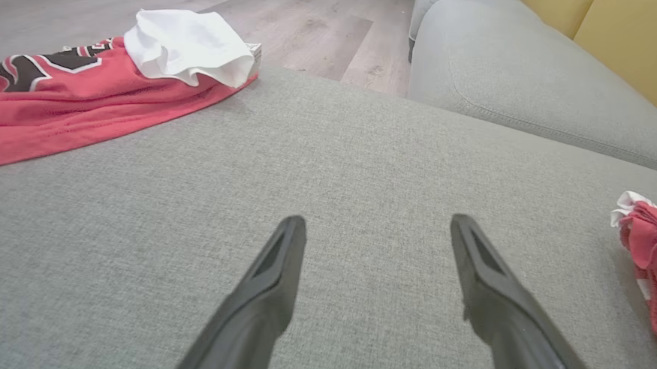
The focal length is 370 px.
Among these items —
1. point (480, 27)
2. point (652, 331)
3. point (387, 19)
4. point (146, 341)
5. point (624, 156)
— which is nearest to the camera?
point (146, 341)

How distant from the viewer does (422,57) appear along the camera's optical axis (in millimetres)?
1022

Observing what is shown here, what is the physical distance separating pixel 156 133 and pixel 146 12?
14.7cm

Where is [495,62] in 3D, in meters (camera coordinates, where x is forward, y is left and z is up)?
(0.709, -0.337, 0.248)

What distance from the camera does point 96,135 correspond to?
0.900ft

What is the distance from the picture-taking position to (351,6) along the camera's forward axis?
2.487m

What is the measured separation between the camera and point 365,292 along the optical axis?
0.657 ft

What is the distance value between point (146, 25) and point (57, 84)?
0.105 metres

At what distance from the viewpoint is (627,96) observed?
72.2 cm

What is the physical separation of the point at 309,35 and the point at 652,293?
5.900ft

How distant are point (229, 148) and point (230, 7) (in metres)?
1.874

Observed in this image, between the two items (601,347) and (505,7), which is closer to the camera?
(601,347)

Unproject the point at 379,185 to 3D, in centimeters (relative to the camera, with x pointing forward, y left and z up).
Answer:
(27.3, -3.9, -0.1)

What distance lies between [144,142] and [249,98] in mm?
110

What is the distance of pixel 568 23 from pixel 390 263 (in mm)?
1762

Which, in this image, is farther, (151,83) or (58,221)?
(151,83)

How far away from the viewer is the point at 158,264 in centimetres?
20.2

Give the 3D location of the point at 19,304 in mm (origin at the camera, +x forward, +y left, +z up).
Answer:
(179, 141, -55)

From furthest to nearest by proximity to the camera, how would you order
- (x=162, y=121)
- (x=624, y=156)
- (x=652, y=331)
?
(x=624, y=156)
(x=162, y=121)
(x=652, y=331)

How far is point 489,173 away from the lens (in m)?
0.308

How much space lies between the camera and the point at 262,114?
0.336 m

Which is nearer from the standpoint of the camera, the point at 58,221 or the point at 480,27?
the point at 58,221

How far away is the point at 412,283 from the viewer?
0.208 meters
